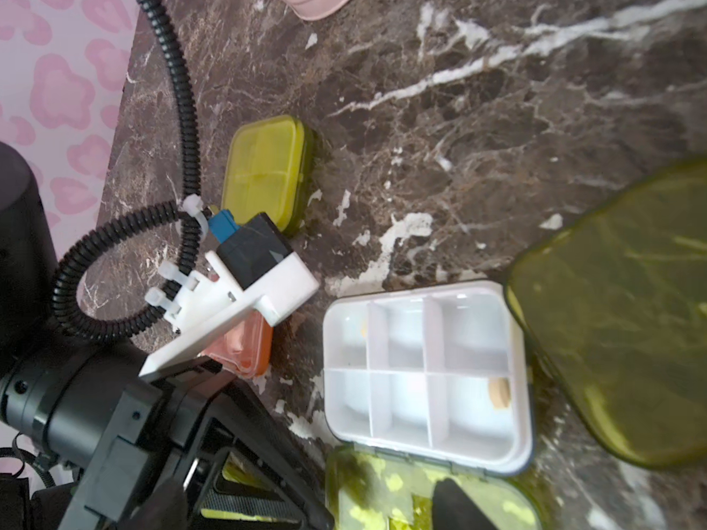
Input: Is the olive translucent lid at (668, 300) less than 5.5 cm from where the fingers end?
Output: No
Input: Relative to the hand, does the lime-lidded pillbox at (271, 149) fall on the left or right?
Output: Left
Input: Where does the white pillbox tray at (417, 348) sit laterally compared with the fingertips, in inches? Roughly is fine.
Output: Right: 2 in
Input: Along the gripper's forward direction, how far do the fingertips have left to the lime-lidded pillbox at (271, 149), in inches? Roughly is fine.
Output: 7 in
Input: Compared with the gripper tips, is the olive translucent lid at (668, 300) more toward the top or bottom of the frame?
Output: Top
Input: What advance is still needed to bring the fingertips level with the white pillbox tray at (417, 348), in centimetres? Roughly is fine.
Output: 7 cm
